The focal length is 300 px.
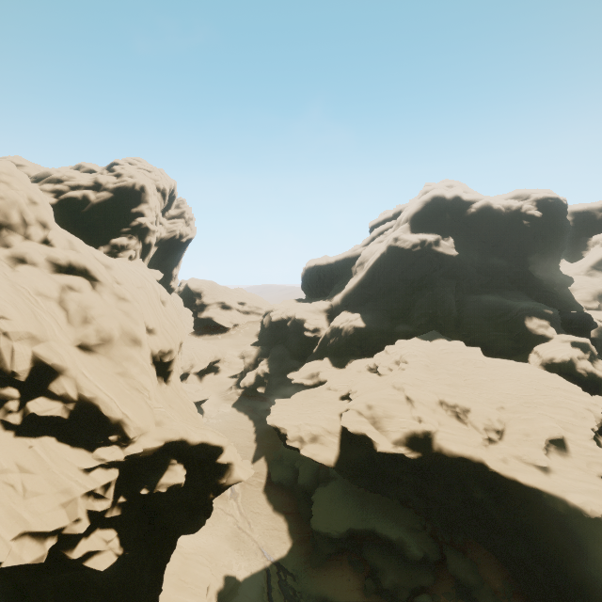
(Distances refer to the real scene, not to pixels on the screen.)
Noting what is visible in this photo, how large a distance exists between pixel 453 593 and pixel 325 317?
49323 millimetres

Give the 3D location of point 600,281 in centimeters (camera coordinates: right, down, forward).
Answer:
(7197, -463, 7231)

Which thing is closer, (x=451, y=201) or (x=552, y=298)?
(x=552, y=298)

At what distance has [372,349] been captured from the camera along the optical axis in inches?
2235

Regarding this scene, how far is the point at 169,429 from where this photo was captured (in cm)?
2200

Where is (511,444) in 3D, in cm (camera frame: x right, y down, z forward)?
(2047, 1397, 2931)

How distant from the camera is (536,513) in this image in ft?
83.3

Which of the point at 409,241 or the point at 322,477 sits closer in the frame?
the point at 322,477

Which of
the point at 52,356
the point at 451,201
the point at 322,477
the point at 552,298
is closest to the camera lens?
the point at 52,356

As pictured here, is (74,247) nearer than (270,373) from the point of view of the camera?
Yes

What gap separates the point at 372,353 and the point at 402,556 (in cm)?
2979

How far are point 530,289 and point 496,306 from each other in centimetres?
1204

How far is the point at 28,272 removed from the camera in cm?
2473

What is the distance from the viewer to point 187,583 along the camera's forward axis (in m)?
31.0

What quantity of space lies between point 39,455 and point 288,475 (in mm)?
36427

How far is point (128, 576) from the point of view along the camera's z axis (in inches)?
778

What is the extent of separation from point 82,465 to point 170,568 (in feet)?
72.7

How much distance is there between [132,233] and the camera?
43688 mm

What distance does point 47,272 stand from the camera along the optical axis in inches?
1014

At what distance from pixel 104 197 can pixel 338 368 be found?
44629 millimetres

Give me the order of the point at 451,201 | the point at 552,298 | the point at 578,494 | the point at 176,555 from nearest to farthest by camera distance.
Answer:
1. the point at 578,494
2. the point at 176,555
3. the point at 552,298
4. the point at 451,201

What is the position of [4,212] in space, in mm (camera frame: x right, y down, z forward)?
(-26713, -8001, 27094)

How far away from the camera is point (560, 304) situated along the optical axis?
5953 cm
